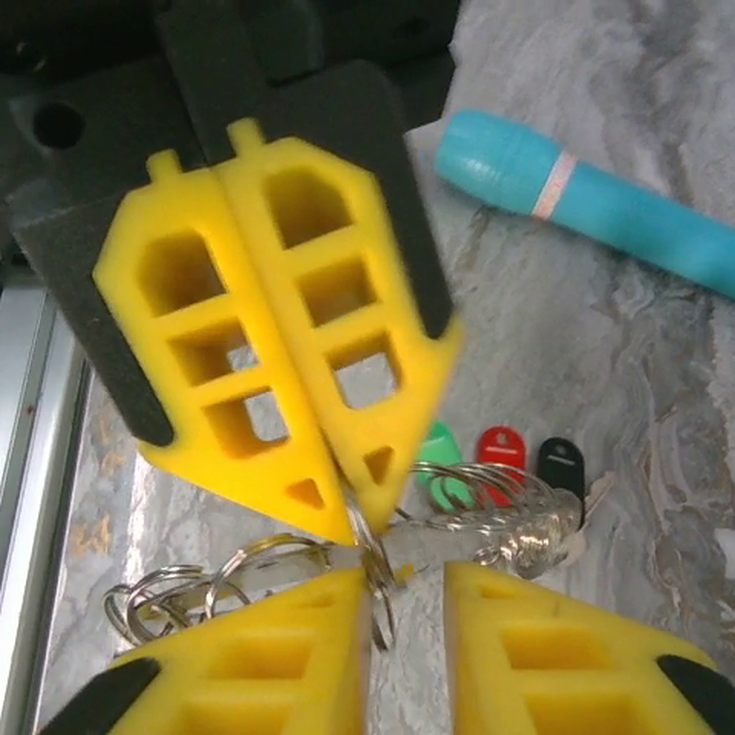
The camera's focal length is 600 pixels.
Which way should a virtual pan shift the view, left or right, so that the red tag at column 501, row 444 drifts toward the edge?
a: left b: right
a
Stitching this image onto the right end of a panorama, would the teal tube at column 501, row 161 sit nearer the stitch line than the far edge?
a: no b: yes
a
